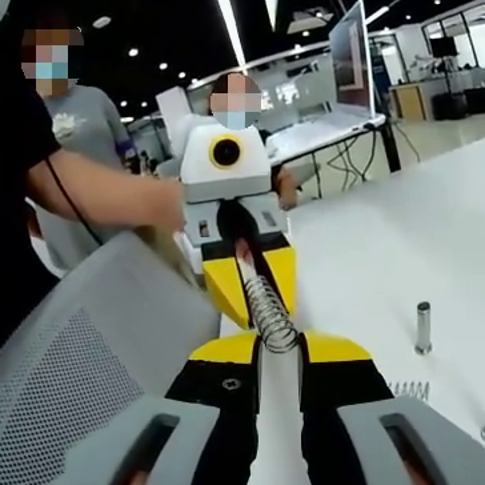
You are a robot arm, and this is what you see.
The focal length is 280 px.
Depth check: is the pin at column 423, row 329 closer to or farther from the camera than the small spring is? Answer closer or farther. -> farther
Going by the photo, to move the small spring to where the pin is, would you go right or left? -> right
Is the measured width of the small spring below 40 millimetres? Reply YES or NO. -> YES
